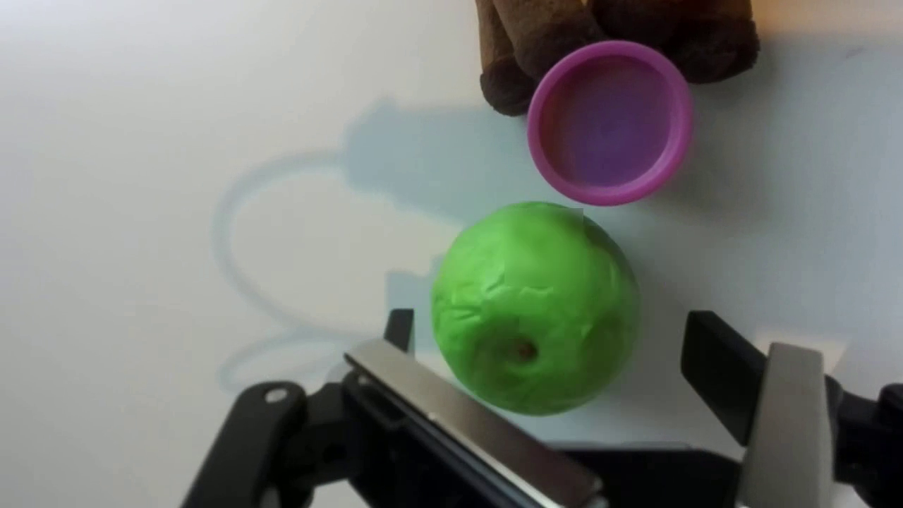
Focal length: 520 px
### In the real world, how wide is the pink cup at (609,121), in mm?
Just about 48 mm.

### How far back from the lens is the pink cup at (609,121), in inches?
6.3 in or so.

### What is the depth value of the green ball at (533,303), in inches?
I'd estimate 5.9 in.

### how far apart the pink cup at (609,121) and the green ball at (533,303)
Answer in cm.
About 6.2 cm apart.

